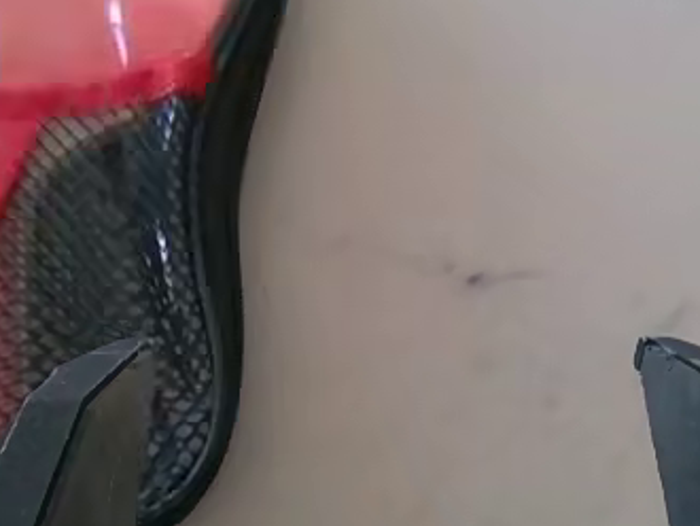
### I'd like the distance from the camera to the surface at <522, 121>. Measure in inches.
Somewhere near 9.6 inches.

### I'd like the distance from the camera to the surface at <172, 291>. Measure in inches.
Somewhere near 8.1 inches.

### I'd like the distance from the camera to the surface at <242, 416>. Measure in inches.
Somewhere near 7.9 inches.

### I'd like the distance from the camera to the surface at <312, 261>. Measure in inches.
Somewhere near 8.8 inches.

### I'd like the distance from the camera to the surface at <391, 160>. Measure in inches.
Somewhere near 9.4 inches.

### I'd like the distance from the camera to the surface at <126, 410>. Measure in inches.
Somewhere near 4.2 inches.

